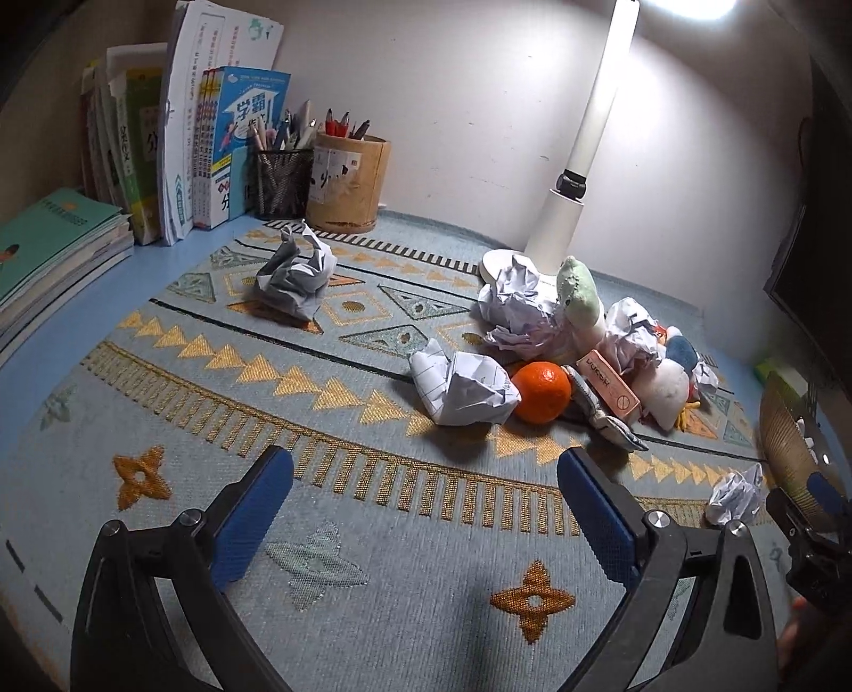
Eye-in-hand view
object width the creased lined-paper wad at (463, 388)	44 mm.
range to the smooth round orange at (541, 391)	186 mm.
Euclidean distance the smooth round orange at (541, 391) to the creased lined-paper wad at (463, 388)	56 mm.
